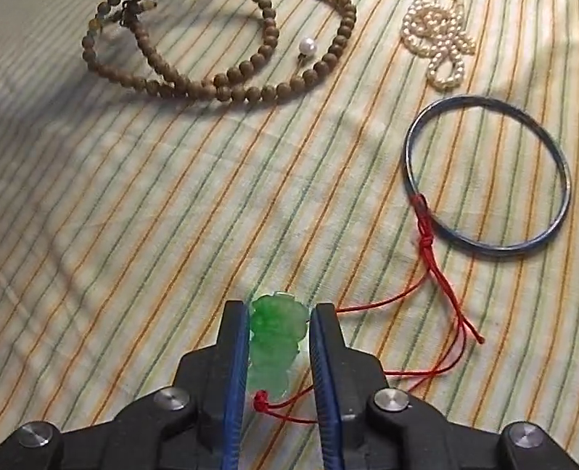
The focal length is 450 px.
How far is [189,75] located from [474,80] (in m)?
0.13

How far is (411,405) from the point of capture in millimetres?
76

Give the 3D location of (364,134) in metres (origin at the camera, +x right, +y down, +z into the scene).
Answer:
(0.029, -0.038, 0.168)

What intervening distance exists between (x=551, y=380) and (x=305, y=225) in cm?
10.1

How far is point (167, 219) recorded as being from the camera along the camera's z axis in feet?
0.53

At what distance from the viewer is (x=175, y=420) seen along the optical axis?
7.1cm

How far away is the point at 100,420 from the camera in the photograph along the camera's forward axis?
0.439ft

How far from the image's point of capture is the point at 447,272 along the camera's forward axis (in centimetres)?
14.4

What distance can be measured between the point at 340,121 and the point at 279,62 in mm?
43

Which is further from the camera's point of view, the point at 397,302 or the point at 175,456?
the point at 397,302

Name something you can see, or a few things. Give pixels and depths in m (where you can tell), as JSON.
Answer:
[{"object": "dark bangle", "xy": [486, 175]}, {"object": "pearl strand", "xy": [439, 33]}, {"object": "bead necklace", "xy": [268, 27]}, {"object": "green jade pendant", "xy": [276, 332], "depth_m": 0.123}]

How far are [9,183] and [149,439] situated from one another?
16.5 centimetres

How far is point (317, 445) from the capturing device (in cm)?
12.6

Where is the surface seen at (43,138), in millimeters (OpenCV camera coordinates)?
(-116, -44, 185)

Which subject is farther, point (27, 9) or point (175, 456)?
point (27, 9)

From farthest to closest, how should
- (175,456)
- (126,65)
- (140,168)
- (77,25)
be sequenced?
(77,25)
(126,65)
(140,168)
(175,456)

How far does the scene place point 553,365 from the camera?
0.414 ft

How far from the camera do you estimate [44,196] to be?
17.2 cm
